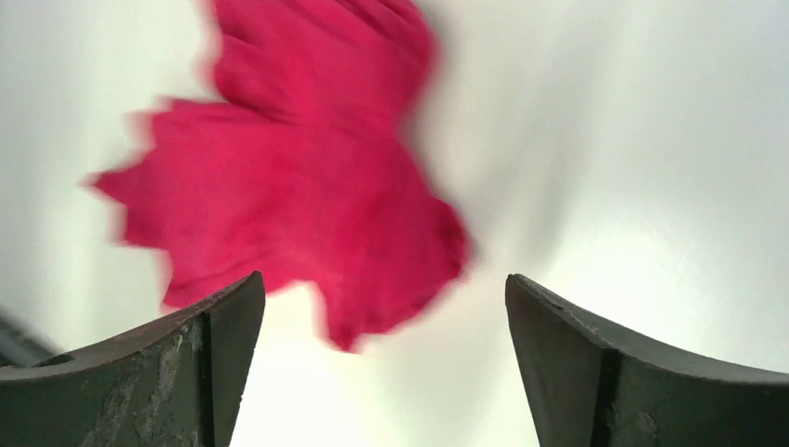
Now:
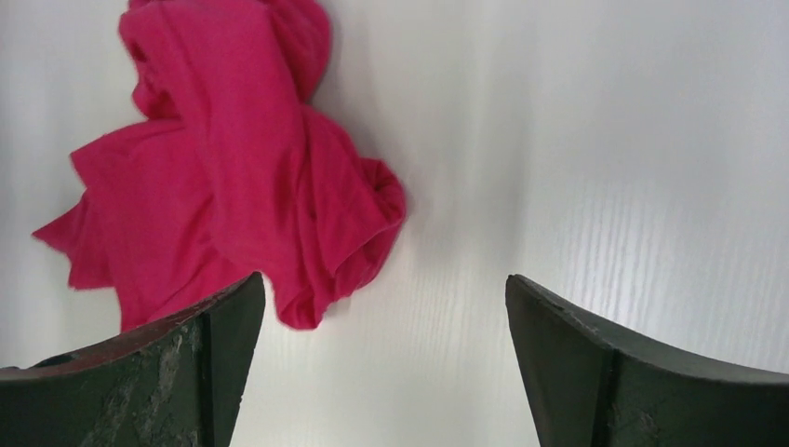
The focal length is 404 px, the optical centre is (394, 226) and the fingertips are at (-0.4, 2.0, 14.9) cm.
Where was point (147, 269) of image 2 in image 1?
[197, 240]
